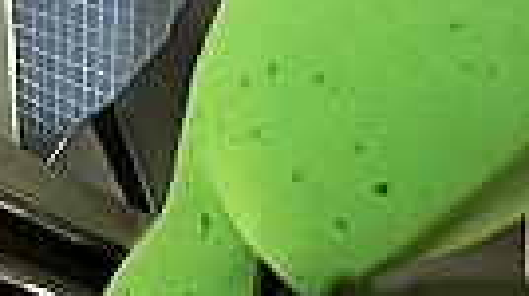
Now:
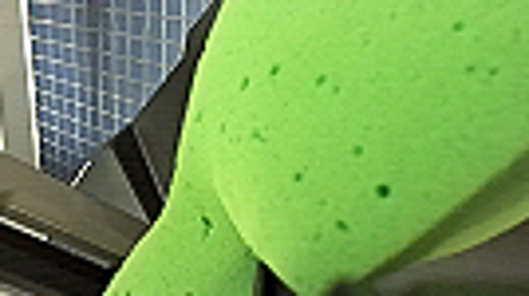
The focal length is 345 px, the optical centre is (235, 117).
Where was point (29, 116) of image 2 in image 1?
[9, 88]
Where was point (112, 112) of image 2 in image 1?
[94, 88]
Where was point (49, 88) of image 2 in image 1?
[30, 60]
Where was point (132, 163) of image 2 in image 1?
[112, 143]
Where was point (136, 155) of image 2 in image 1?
[116, 135]
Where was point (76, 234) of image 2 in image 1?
[51, 210]
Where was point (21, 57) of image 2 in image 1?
[2, 26]
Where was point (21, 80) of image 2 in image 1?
[2, 50]
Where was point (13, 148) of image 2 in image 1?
out of view
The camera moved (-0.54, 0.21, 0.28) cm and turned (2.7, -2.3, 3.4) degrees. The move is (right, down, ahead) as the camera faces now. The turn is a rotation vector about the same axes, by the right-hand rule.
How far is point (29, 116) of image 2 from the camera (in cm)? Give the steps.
In image 1: (9, 88)
Lens distortion: small
With the camera's turn undone = (9, 88) rotated by (-2.7, 2.3, -3.4) degrees = (28, 118)
Parallax in y = 118 - 116 = 2 px, too small to triangulate
Depth: about 107.7 cm
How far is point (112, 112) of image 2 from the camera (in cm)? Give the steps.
In image 1: (94, 88)
Lens distortion: small
With the camera's turn undone = (94, 88) rotated by (-2.7, 2.3, -3.4) degrees = (109, 112)
Parallax in x = 109 - 112 = -3 px, too small to triangulate
Depth: about 88.2 cm
